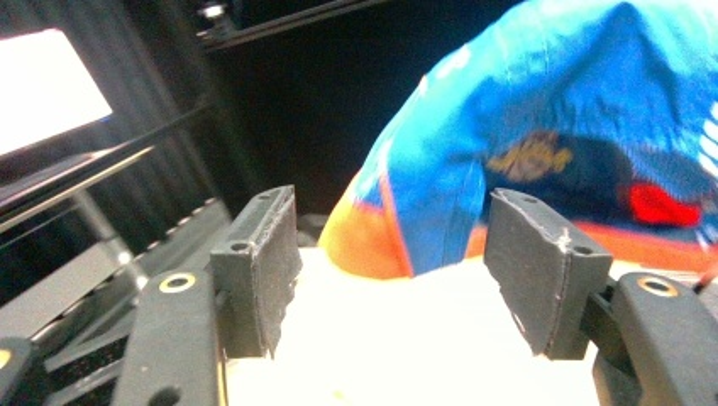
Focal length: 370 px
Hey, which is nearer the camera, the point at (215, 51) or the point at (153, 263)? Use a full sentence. Of the point at (153, 263) and the point at (215, 51), the one nearer the lens is the point at (215, 51).
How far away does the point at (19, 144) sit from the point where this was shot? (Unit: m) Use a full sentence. Relative to the camera, the point at (19, 144) sits at a depth of 1.36 m.
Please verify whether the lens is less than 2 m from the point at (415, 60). yes
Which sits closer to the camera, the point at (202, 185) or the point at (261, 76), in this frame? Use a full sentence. Between the point at (202, 185) and the point at (261, 76), the one more in the foreground is the point at (261, 76).
